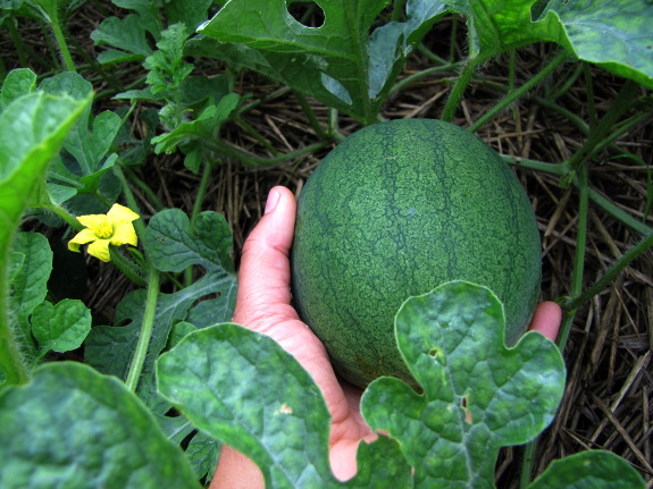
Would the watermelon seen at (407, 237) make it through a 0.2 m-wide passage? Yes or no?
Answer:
Yes
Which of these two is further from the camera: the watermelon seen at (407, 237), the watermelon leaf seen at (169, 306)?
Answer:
The watermelon leaf
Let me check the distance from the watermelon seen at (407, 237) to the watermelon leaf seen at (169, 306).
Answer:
14.4 cm
